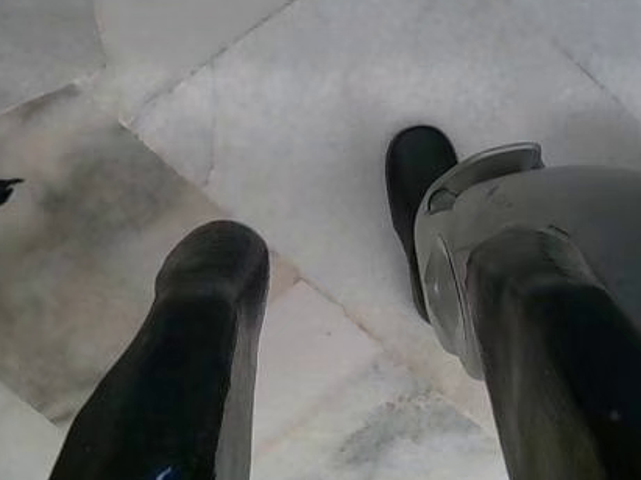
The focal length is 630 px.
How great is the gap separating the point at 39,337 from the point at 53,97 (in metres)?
0.24

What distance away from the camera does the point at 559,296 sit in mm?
74

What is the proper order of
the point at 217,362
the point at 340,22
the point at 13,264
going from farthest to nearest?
the point at 13,264
the point at 340,22
the point at 217,362

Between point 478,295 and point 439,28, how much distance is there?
0.51 meters

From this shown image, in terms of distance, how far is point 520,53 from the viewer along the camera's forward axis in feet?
1.82

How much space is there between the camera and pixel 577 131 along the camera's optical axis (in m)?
0.56

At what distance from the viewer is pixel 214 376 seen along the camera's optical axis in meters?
0.06

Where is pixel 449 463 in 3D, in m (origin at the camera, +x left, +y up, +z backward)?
(-0.130, -0.226, -0.634)

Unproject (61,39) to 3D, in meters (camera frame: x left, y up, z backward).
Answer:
(0.239, 0.185, -0.575)

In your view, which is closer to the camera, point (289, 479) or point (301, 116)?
point (301, 116)

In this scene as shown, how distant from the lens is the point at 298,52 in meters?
0.56

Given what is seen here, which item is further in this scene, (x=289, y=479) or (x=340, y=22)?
(x=289, y=479)

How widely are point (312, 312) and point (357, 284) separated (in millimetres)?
52

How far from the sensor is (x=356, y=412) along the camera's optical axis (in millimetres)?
630

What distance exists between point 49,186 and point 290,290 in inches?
10.02

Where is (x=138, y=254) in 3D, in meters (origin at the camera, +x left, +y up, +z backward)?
(0.178, -0.015, -0.612)

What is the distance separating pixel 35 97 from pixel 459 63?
1.295 feet

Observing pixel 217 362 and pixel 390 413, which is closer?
pixel 217 362

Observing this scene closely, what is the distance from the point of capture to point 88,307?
0.63m

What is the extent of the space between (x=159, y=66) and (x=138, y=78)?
0.078ft

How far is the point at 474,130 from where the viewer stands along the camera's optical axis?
0.57m

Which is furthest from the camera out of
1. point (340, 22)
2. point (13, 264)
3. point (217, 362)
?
point (13, 264)

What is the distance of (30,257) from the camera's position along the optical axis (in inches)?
24.38
